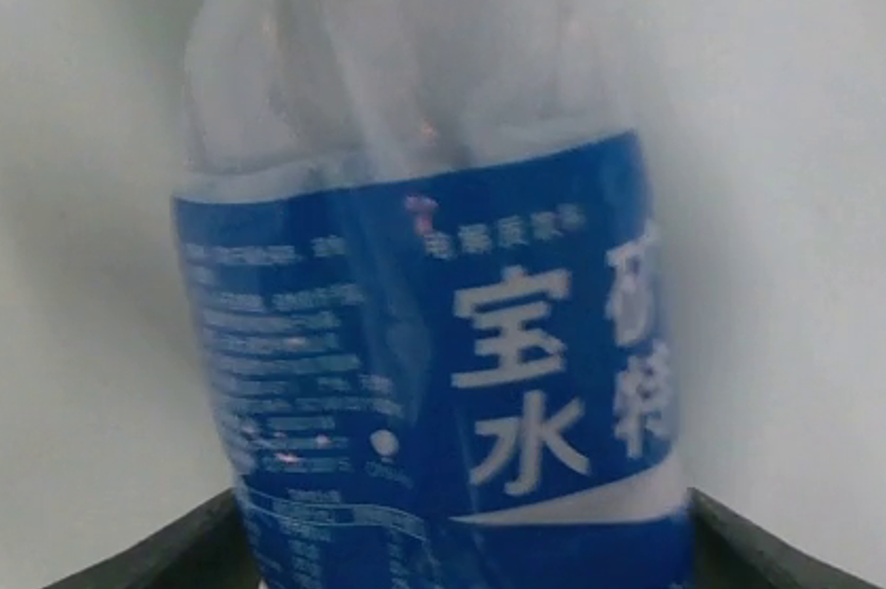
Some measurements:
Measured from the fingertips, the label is 5.7 centimeters away.
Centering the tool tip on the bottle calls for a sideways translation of 0.4 centimeters left.
